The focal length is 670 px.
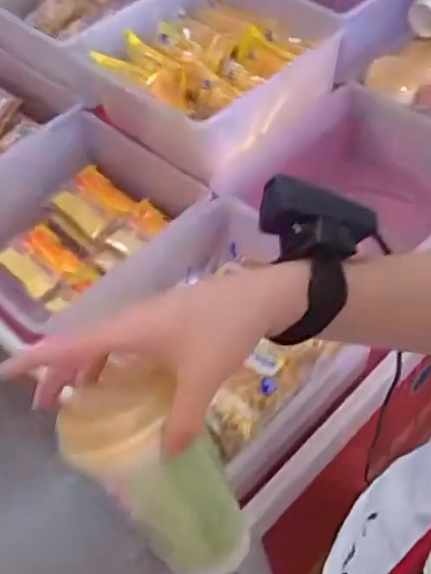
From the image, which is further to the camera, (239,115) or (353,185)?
(353,185)

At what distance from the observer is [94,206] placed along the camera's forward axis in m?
1.061

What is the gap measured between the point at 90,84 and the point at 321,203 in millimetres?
719

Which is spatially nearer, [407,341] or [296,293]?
[296,293]

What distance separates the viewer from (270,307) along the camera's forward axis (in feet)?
1.255

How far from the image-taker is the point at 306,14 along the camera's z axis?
1.030 m

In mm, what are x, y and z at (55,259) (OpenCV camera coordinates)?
(-229, -38, 1019)

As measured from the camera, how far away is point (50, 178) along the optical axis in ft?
3.642

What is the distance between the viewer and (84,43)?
3.253 ft

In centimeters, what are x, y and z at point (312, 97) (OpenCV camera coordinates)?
(13.8, -26.2, 94.7)

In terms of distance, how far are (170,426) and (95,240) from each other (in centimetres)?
72.8

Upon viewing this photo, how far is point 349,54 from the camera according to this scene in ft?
3.386

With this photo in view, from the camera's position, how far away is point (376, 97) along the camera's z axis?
980 mm

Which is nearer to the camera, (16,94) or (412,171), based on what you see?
(412,171)

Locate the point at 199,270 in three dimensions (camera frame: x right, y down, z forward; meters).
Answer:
(-0.019, -0.020, 0.899)

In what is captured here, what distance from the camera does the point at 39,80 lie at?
44.70 inches

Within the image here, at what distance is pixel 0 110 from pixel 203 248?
20.20 inches

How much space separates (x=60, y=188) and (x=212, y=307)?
0.788 metres

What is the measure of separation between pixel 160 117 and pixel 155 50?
0.488ft

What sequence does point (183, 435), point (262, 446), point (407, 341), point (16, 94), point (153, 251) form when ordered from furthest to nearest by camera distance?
point (16, 94) > point (153, 251) > point (262, 446) > point (407, 341) > point (183, 435)

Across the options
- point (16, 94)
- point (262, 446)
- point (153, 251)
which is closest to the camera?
point (262, 446)

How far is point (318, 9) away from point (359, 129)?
18.8 cm

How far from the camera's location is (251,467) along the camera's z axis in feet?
2.343
